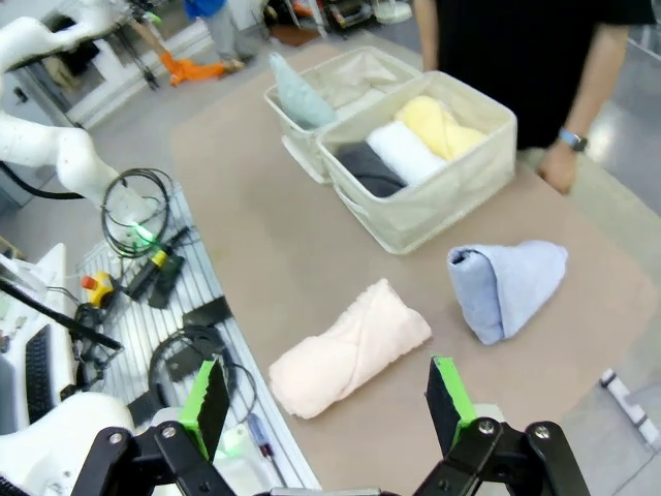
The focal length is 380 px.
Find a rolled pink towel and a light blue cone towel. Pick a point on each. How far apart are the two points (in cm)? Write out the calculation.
Rolled pink towel: at (349, 347), depth ≈ 46.9 cm
Light blue cone towel: at (506, 286), depth ≈ 39.7 cm
Offset across the image ≈ 19.6 cm
Depth offset = 46.9 - 39.7 = 7.2 cm
Total distance = sqrt(offset across the image^2 + depth offset^2) = sqrt(19.6^2 + 7.2^2) = 20.9 cm
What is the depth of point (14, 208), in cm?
359.6
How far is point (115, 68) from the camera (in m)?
3.36
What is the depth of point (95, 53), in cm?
309.2
